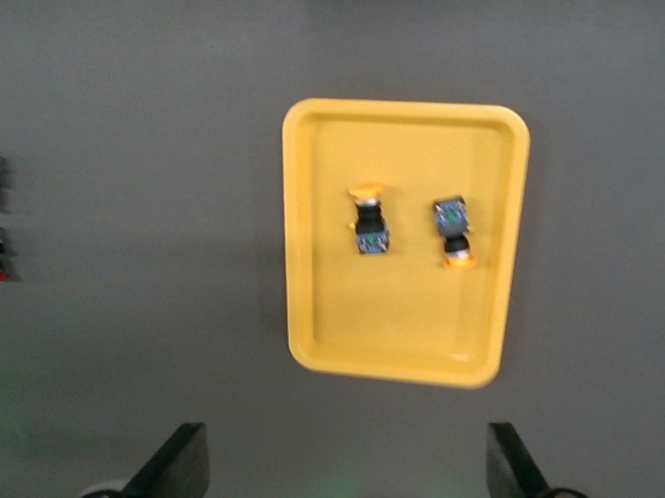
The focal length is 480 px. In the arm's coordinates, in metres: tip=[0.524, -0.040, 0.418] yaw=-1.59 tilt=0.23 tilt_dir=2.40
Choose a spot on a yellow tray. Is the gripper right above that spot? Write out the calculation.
Yellow tray: at (400, 316)
Going straight down, the gripper lands at: (411, 221)
Offset right in the image ≈ -0.013 m
Offset up in the image ≈ -0.123 m
Image right, in the arm's axes = (cos(yaw), sin(yaw)) = (cos(-1.59), sin(-1.59)) = (-0.019, -1.000)
Image up, in the arm's axes = (-sin(yaw), cos(yaw)) = (1.000, -0.019)
Move = offset right · image right + offset up · image up = -0.013 · (-0.019, -1.000) + (-0.123) · (1.000, -0.019) = (-0.123, 0.015) m
Goal = tip + move = (0.524, -0.040) + (-0.123, 0.015) = (0.401, -0.025) m
Distance to move = √((-0.123)² + 0.015²) = 0.124 m
Lined up (within 0.02 m)? 0.124 ≥ 0.02, so no
